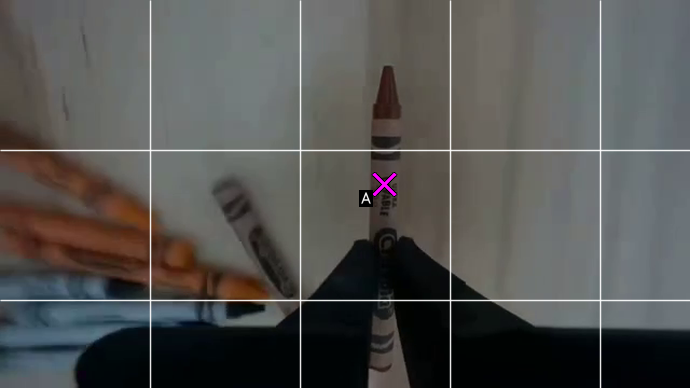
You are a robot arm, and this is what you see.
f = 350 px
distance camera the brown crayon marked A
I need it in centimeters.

About 9.7 cm

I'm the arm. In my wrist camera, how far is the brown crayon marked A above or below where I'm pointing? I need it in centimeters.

Up 2.4 cm

